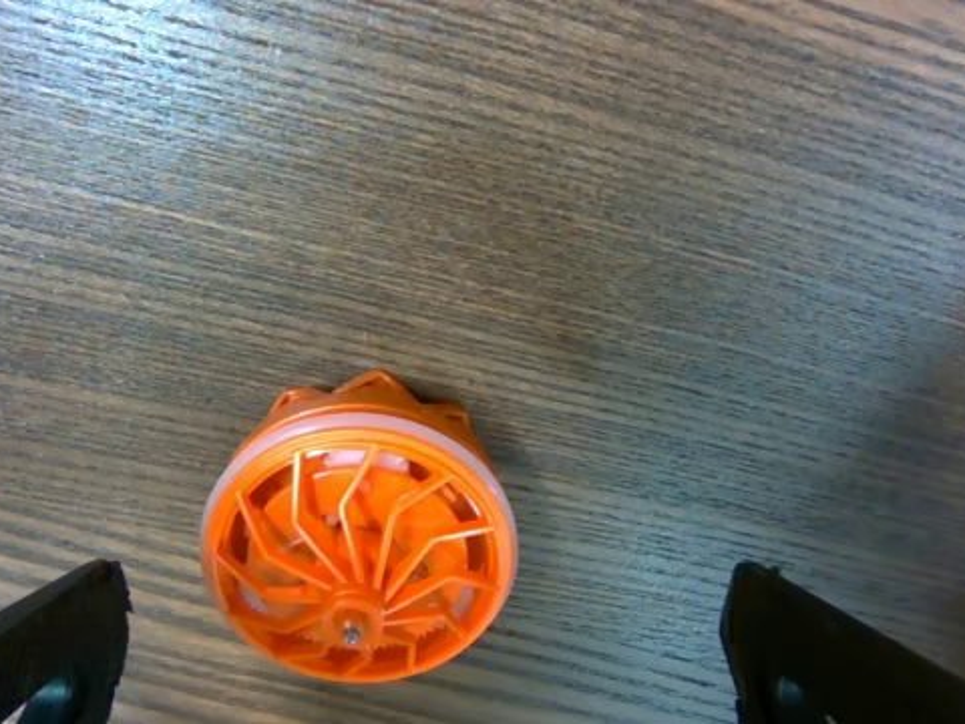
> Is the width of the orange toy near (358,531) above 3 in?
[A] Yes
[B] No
B
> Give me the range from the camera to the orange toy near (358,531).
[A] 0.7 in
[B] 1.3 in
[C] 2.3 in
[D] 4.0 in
D
